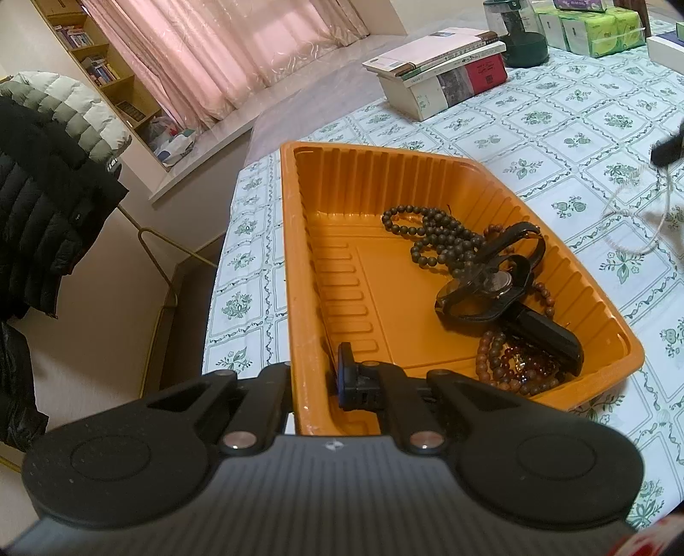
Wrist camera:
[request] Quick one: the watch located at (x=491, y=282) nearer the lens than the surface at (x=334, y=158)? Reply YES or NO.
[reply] YES
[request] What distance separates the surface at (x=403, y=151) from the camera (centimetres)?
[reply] 28.8 centimetres
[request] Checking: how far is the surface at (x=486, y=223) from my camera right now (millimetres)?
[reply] 270 millimetres
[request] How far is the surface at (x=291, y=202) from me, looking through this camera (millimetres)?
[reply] 186 millimetres
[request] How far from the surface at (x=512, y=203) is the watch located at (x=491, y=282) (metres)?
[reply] 0.084 metres
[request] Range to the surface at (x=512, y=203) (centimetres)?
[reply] 23.5 centimetres
